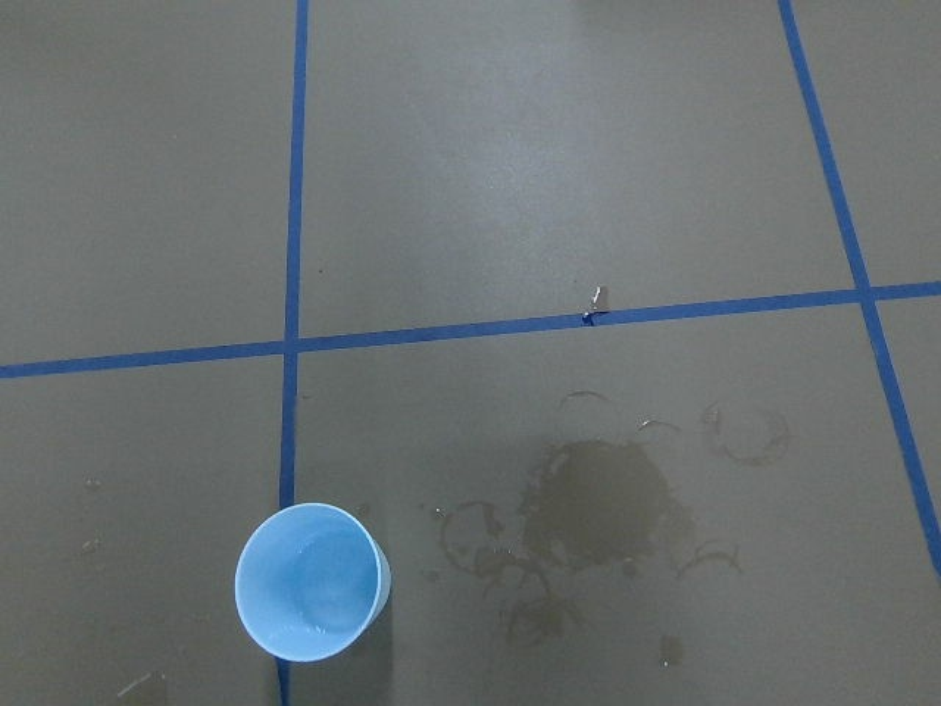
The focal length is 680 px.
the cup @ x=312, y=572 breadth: 9.1 cm
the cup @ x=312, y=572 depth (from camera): 41.9 cm
